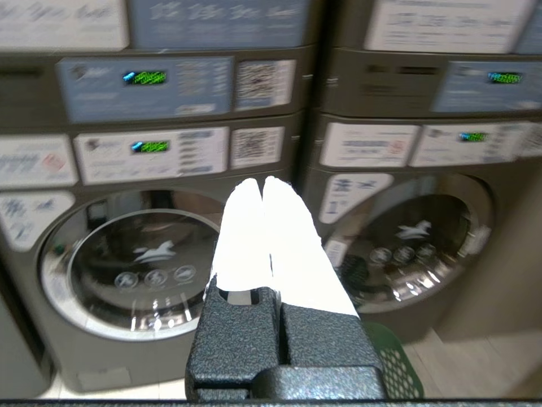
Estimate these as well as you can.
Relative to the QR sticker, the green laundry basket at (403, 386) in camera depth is farther.
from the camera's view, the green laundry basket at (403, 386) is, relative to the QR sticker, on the right.
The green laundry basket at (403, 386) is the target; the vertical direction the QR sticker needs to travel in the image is down.
